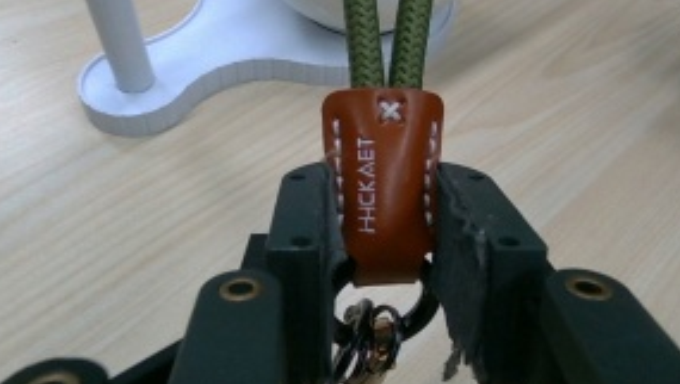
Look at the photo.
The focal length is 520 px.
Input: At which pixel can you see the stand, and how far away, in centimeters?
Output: [196, 63], 28.2 cm
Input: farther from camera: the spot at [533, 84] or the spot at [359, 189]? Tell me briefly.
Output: The spot at [533, 84] is the farther one.
